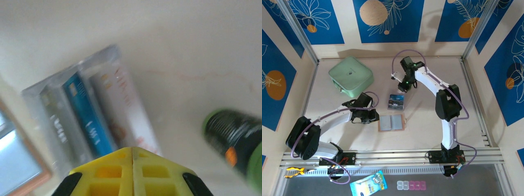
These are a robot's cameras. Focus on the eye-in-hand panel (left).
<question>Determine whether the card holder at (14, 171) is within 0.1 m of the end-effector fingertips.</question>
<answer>no</answer>
